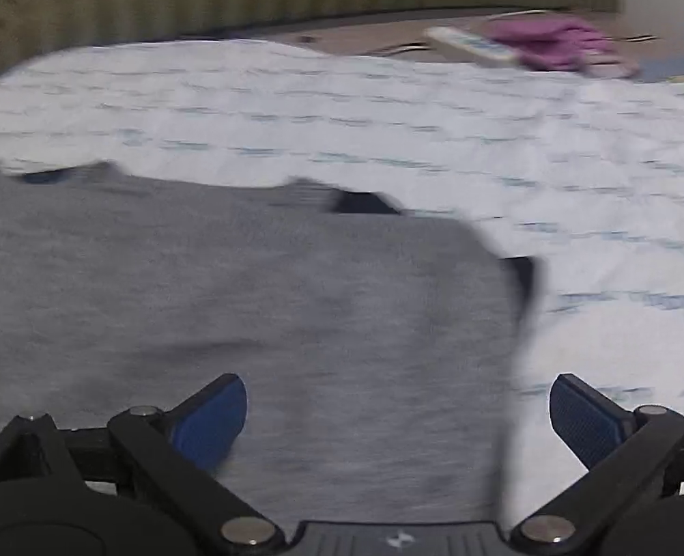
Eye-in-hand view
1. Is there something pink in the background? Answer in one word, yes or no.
Yes
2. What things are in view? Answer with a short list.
Grey garment, dark fabric, white patterned sheet, pink cloth, gripper fingers
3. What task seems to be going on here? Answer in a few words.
Handling or folding clothes
4. How far does the camera sit from point [441, 270]?
9.6 inches
5. Along the viewing direction, how far away is the spot seen at [473, 44]?
31.8 inches
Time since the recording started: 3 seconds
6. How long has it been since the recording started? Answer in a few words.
3 seconds
